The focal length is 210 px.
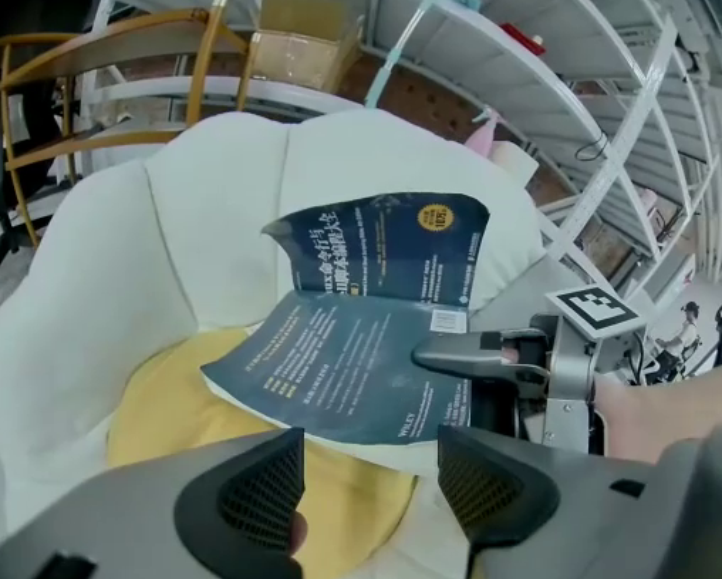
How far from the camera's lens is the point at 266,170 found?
29.0cm

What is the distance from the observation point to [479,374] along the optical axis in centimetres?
14.5

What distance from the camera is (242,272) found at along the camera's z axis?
0.982 feet

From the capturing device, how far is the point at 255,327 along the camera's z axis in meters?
0.319

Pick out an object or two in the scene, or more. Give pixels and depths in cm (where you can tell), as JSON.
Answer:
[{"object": "seat", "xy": [93, 283]}, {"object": "yellow fabric cushion", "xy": [178, 397], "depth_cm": 18.4}]

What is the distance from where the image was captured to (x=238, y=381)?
183 millimetres

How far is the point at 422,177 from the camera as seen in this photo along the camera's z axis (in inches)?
11.46

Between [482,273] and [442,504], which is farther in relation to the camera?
[482,273]

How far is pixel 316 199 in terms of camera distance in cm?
30.0

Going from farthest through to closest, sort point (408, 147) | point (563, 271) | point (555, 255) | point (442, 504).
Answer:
point (555, 255) → point (408, 147) → point (563, 271) → point (442, 504)

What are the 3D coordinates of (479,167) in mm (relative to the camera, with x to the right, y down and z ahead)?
(171, -187, 279)

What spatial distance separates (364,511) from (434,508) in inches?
3.12

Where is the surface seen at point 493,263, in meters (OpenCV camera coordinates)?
(0.170, -0.037, 0.252)

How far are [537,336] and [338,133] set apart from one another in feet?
1.182

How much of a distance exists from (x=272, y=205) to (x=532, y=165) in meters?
0.815

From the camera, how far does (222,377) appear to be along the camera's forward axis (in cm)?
18.3

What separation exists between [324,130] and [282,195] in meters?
0.121

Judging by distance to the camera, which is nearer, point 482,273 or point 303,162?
point 482,273
